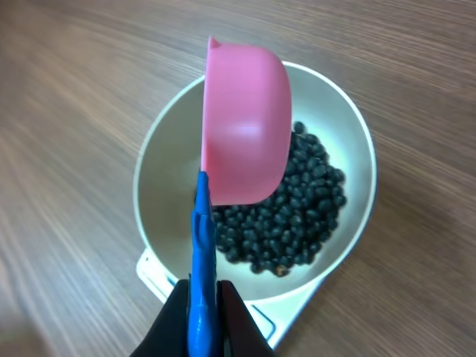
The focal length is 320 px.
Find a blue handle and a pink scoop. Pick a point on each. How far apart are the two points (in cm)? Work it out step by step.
Blue handle: at (204, 335), depth ~ 6.5 cm
Pink scoop: at (246, 132), depth ~ 12.7 cm
Offset in the image plane ~ 5.2 cm
Depth offset = 12.7 - 6.5 = 6.2 cm
Distance = sqrt(offset in the image plane**2 + depth offset**2) = sqrt(5.2**2 + 6.2**2) = 8.1 cm
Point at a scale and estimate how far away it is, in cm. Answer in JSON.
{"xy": [275, 313], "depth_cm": 25.8}
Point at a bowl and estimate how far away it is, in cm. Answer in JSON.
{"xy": [323, 108], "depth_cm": 22.4}
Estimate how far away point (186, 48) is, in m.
0.403
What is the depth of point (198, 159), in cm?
29.3
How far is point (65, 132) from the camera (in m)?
0.467
